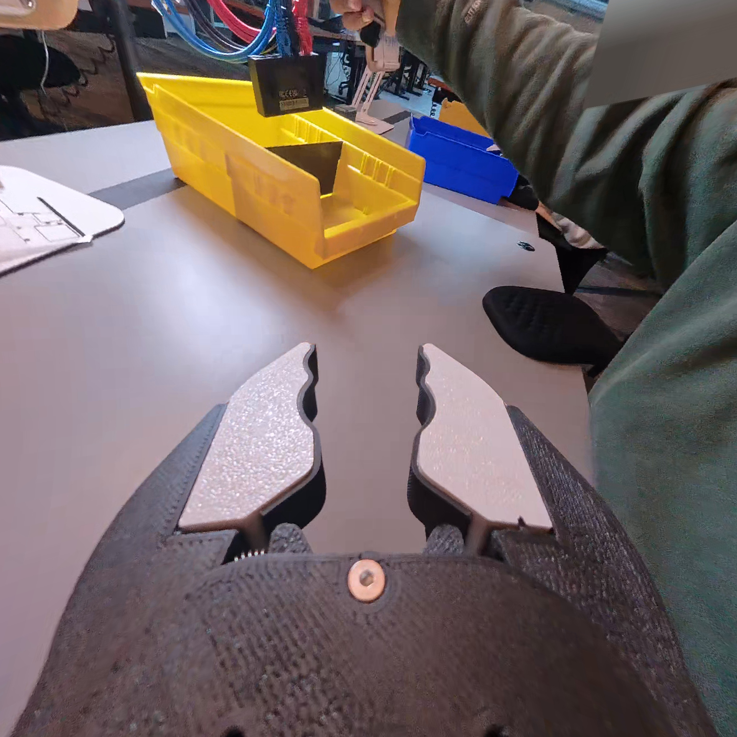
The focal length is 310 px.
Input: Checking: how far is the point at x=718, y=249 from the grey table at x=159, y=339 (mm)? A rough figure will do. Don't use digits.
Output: Four hundred fifty-three millimetres.
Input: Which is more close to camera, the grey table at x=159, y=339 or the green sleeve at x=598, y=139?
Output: The grey table.
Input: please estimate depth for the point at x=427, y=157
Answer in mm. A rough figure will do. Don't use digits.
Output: Seven hundred forty-three millimetres.
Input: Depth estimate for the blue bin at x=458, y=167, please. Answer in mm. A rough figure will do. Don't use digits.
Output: Seven hundred fifty-one millimetres.
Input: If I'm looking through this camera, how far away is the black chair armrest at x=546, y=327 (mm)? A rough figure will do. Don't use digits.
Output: Three hundred seventy-seven millimetres.
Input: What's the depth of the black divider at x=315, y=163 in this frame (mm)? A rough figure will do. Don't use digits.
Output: Four hundred forty-four millimetres.
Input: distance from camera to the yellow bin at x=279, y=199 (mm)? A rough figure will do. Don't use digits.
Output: Three hundred twenty-five millimetres.
